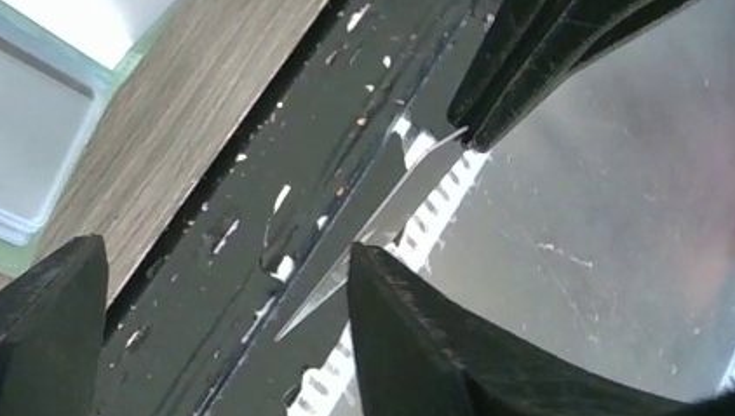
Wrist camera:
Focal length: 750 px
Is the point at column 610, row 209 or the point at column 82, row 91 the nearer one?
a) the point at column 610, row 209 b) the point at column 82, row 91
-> b) the point at column 82, row 91
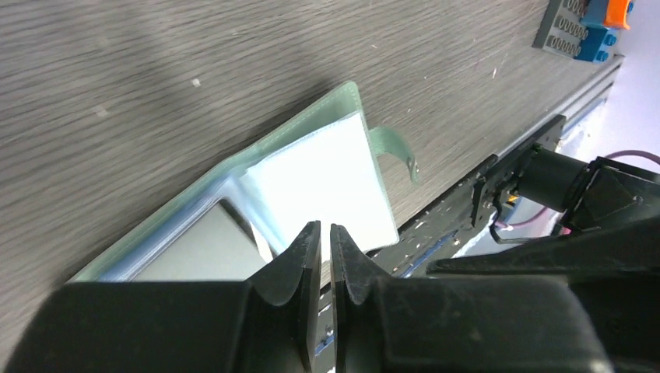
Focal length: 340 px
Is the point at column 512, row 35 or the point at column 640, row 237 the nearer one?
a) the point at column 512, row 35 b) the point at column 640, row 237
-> b) the point at column 640, row 237
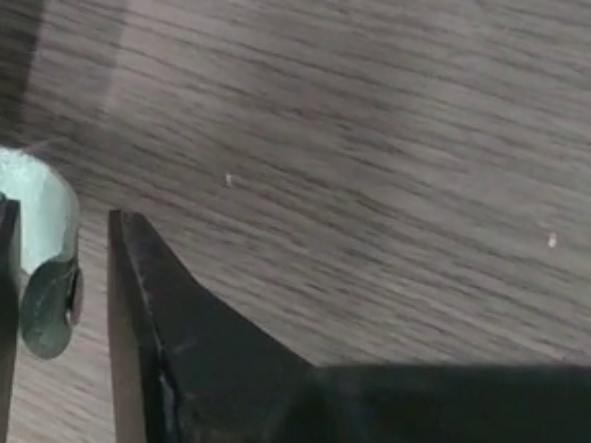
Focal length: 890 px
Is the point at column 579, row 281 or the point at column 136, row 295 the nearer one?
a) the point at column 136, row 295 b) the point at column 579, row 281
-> a) the point at column 136, row 295
